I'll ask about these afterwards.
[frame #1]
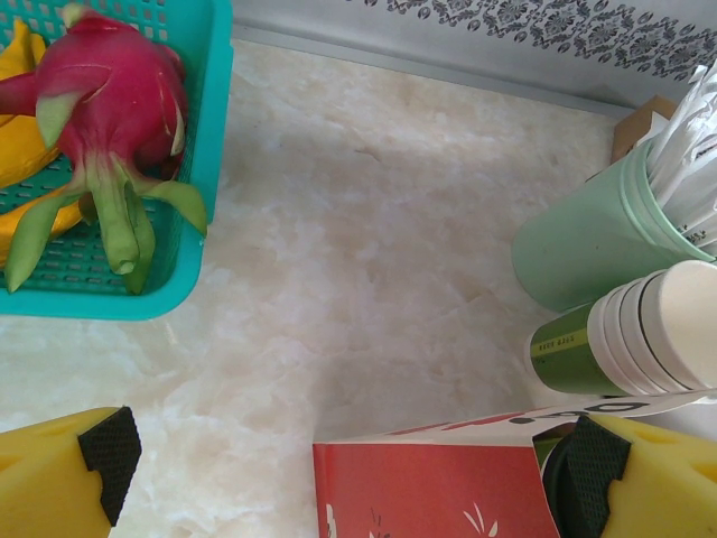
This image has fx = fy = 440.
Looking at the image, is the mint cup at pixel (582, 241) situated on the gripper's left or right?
right
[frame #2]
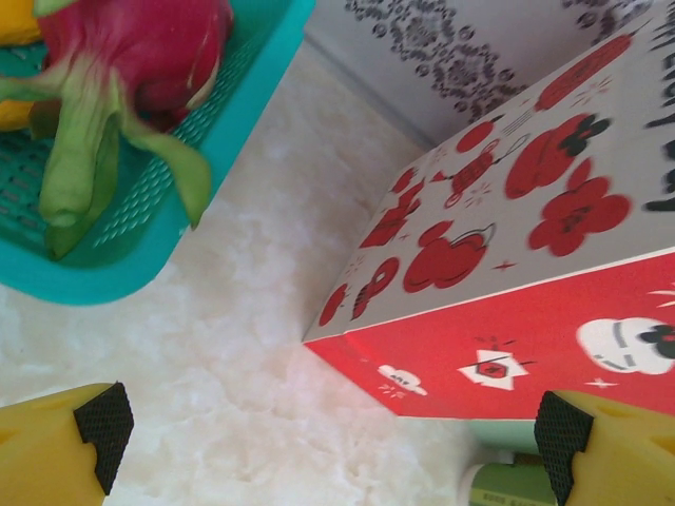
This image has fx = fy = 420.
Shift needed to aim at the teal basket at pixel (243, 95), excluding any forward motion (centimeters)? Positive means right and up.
(-4.7, 5.3)
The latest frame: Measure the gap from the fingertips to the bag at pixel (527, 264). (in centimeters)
11.6
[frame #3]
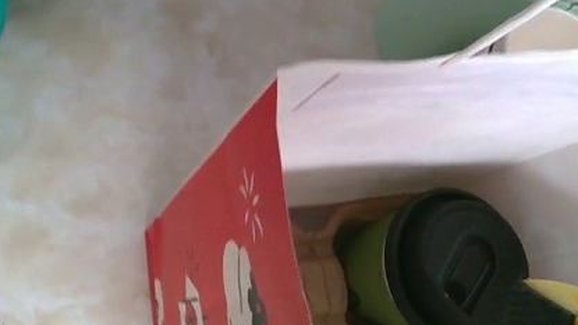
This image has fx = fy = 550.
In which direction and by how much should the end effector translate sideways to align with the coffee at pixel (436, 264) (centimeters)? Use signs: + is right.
10.0
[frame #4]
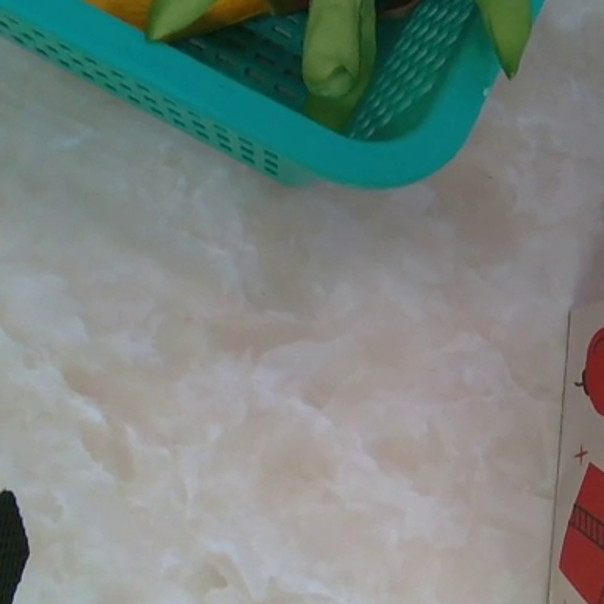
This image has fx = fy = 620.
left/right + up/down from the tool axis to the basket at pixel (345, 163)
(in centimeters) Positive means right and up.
(0.5, 3.2)
